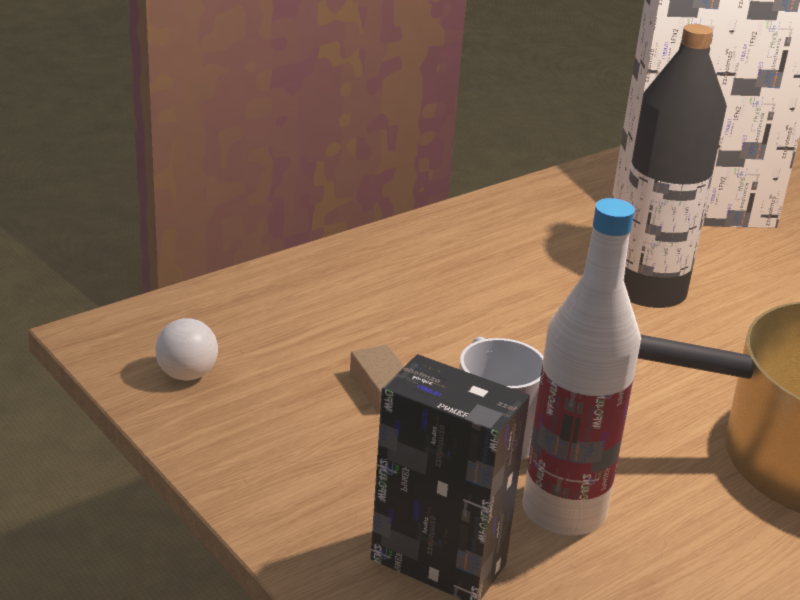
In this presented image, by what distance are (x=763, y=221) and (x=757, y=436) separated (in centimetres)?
52.6

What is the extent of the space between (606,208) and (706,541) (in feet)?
1.078

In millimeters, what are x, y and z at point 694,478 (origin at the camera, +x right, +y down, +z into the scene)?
(273, 165, 1198)

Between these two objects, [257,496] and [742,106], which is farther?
[742,106]

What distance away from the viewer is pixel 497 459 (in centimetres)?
96.7

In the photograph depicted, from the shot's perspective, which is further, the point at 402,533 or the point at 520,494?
the point at 520,494

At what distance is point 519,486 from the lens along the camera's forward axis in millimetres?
1173

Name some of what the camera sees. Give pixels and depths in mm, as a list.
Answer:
- bottle (585, 387): 1039 mm

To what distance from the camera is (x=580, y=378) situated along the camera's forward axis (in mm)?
1036

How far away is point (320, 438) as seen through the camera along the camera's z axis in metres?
1.214

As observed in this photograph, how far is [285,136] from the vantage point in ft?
7.704

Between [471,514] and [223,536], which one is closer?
[471,514]

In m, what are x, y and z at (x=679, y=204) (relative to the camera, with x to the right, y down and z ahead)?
(0.299, -0.102, 1.383)

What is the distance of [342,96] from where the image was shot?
2.389 m

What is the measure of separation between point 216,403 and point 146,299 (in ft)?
0.676

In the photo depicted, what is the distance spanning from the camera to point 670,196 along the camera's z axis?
1379 mm

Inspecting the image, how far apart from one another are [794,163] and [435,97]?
35.51 inches

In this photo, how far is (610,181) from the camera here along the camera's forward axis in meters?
1.720
